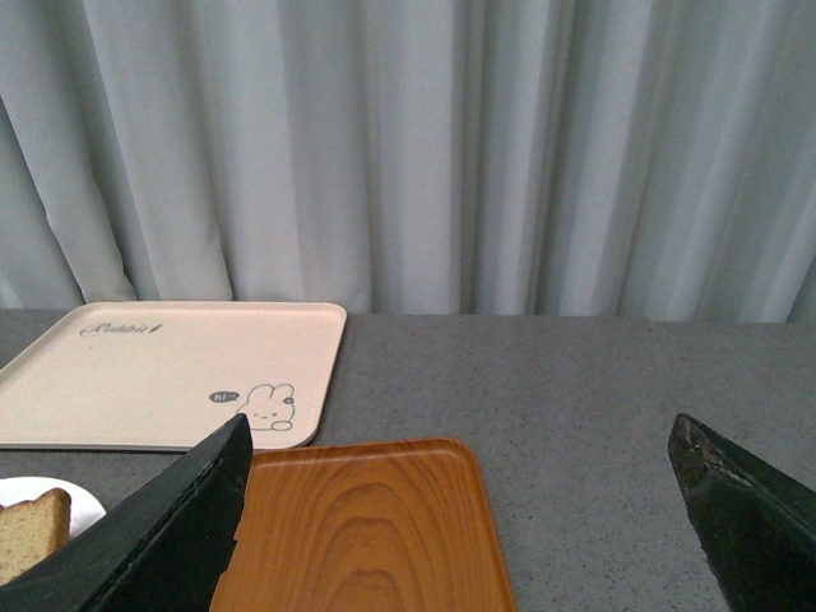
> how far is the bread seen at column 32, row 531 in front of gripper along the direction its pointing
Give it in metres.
0.143
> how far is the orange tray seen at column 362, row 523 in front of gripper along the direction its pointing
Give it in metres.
0.193
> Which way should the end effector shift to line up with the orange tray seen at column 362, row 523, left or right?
left
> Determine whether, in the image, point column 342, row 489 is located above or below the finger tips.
below
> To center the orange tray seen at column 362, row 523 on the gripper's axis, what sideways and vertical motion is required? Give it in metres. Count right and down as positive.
-0.046, 0.283
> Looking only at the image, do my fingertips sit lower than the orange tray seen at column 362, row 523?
no
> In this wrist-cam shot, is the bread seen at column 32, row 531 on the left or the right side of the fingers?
left
